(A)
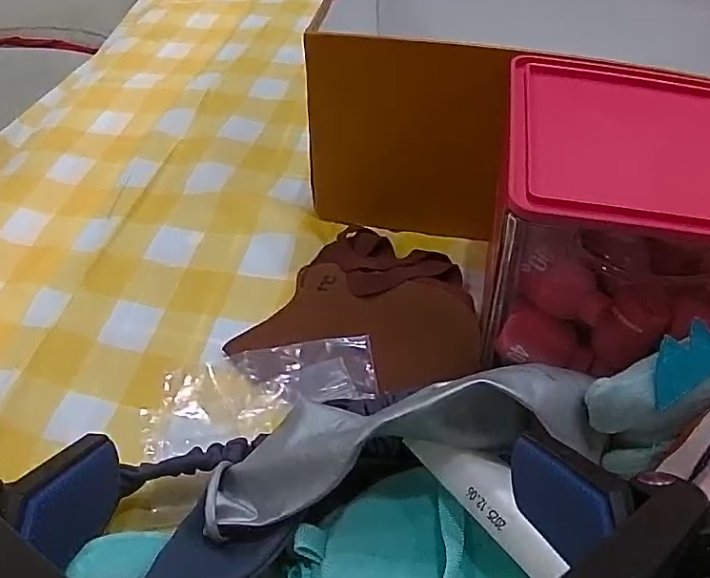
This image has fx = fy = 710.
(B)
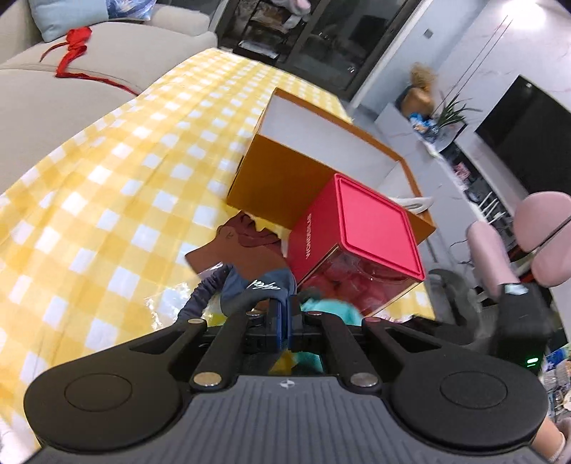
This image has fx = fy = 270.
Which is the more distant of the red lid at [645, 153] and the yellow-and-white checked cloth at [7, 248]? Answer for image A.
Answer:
The yellow-and-white checked cloth.
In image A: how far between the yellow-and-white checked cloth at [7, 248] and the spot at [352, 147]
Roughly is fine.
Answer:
212 millimetres.
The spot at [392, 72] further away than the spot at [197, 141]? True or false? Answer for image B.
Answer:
True.
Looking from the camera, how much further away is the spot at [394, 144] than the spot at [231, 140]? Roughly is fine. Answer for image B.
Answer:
1770 millimetres.
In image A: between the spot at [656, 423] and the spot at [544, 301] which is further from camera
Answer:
The spot at [544, 301].
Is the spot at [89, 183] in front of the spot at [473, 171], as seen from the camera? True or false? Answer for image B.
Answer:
True.
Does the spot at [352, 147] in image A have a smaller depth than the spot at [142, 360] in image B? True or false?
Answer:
False.
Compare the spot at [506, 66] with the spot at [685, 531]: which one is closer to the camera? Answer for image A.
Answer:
The spot at [685, 531].
